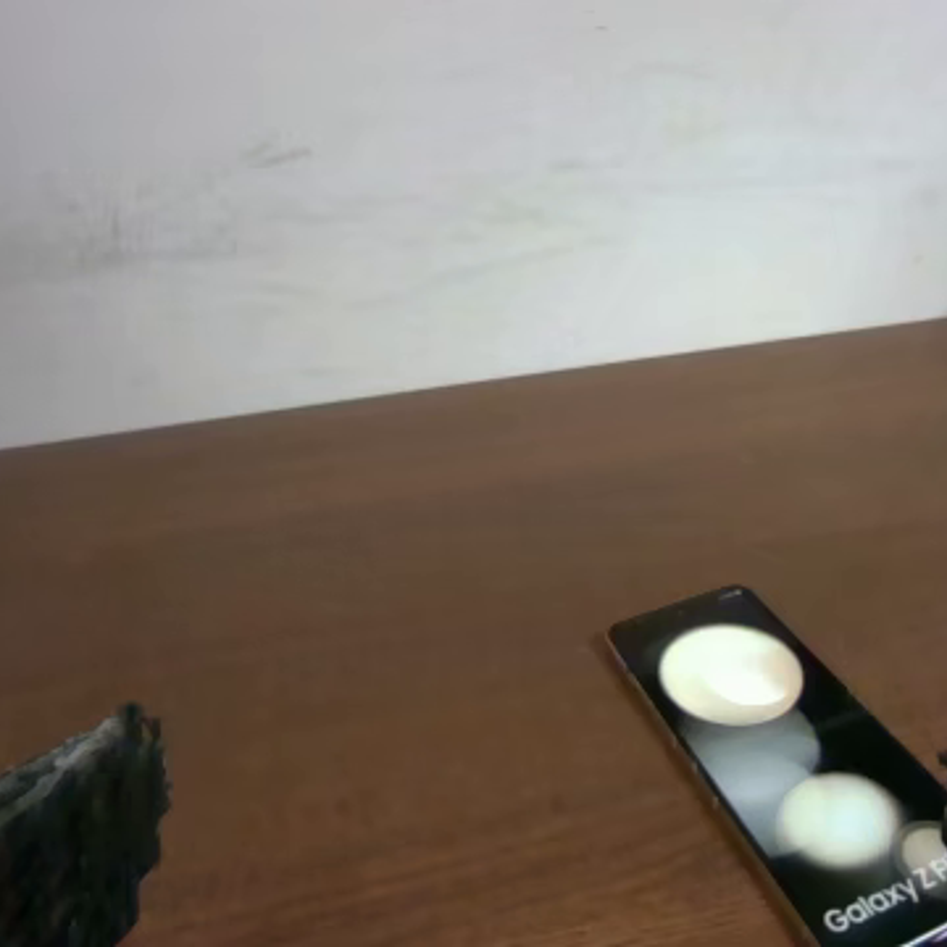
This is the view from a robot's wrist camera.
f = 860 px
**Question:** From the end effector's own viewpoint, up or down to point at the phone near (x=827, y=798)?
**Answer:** down

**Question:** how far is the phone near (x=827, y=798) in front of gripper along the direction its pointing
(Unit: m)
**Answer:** roughly 0.139 m

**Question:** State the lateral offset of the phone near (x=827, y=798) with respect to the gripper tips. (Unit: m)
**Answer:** right 0.085 m

